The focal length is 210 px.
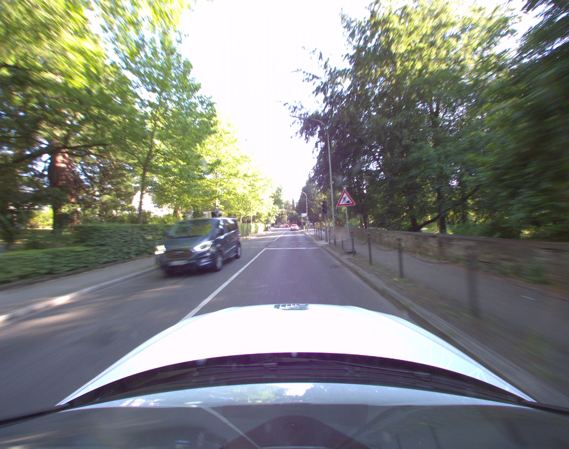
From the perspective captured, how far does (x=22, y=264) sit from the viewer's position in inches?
240

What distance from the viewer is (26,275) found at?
6607 mm

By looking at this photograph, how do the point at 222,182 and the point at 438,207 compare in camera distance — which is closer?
the point at 438,207

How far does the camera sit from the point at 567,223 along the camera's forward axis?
15.0ft

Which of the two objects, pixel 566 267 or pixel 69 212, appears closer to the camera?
pixel 566 267

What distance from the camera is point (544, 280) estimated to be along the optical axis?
13.4 feet

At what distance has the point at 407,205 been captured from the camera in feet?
43.3

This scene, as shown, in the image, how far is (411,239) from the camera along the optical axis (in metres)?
8.87

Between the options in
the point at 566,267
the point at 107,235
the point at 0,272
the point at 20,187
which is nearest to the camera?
the point at 566,267

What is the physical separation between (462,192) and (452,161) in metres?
1.52

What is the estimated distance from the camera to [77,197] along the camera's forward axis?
79.0 feet

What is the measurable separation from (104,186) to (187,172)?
20.9 metres

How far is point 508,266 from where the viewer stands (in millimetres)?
4769

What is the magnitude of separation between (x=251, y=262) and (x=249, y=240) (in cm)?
1639

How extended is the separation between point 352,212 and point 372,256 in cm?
2035

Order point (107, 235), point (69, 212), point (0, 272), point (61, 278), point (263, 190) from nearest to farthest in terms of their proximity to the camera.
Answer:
point (0, 272), point (61, 278), point (107, 235), point (69, 212), point (263, 190)

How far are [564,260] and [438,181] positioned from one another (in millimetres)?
7536

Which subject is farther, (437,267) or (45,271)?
(45,271)

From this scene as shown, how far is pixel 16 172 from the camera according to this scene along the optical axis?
12.9 metres

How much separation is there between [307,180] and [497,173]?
12401 mm

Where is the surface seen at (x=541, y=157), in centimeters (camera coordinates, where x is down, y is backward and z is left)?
(-160, -522, -621)

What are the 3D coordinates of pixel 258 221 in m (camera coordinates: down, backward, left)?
(-0.45, -55.17, 7.77)

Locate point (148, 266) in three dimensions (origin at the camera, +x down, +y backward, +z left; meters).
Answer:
(1.79, -8.90, 5.86)
